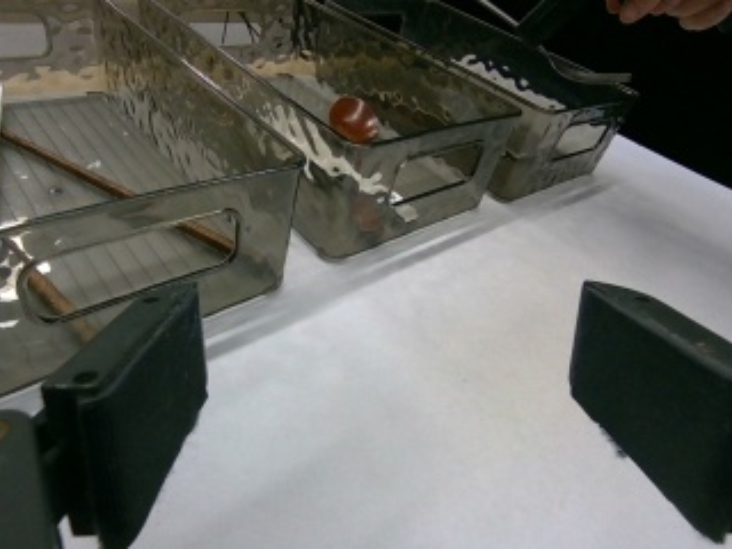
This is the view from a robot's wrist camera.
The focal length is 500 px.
<question>Straight-line distance, the spot at x=60, y=396 to the spot at x=67, y=346 (centimetres)?</question>
<answer>15.1 cm.</answer>
<question>Distance from the spot at x=17, y=383 to the spot at x=637, y=147 (centimetres)?</question>
<answer>61.0 cm.</answer>
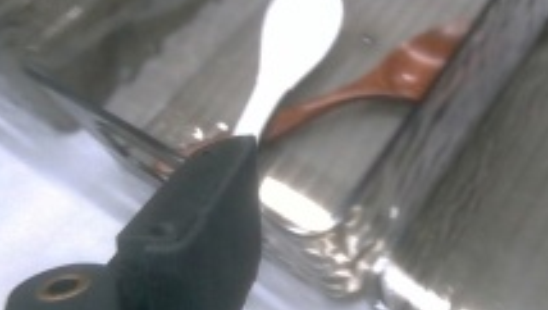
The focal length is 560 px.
<question>Straight-line distance, the spot at x=277, y=90 to the spot at x=364, y=306 (centimetres)?</question>
<answer>11.2 cm.</answer>
<question>Distance from the spot at x=32, y=67 to the spot at x=372, y=208 (centimetres)?</question>
<answer>14.6 cm.</answer>
